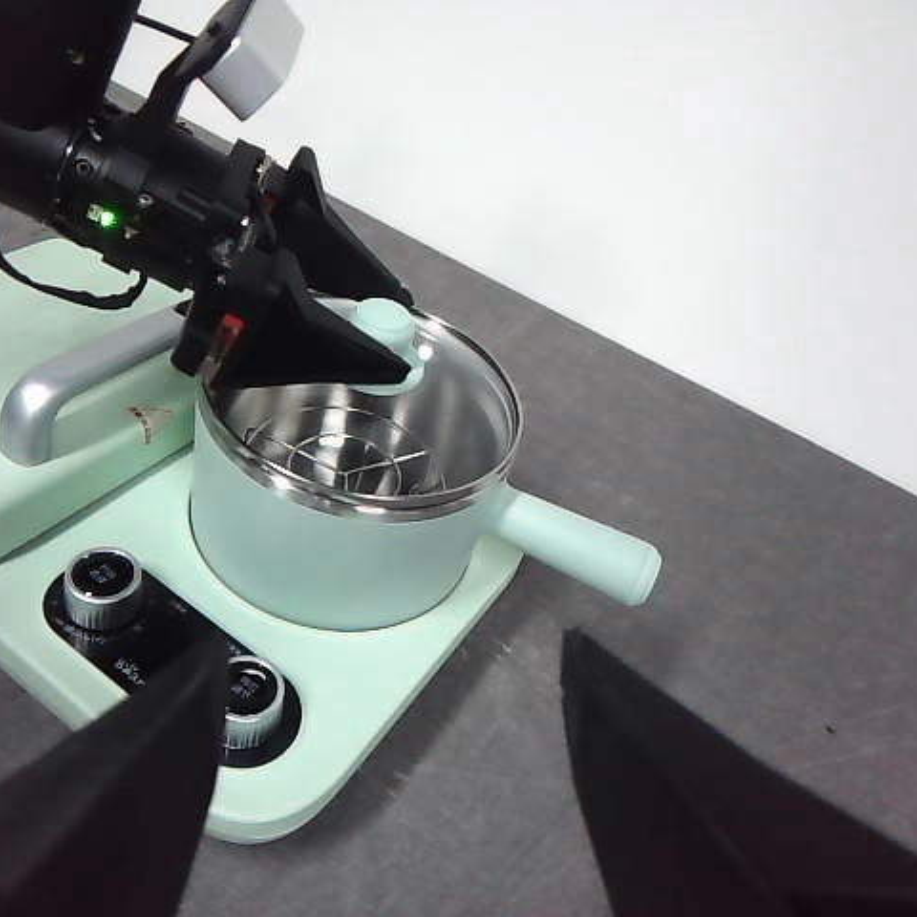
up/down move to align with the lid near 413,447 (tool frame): Down 4 in.
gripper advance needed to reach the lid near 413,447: 13 in.
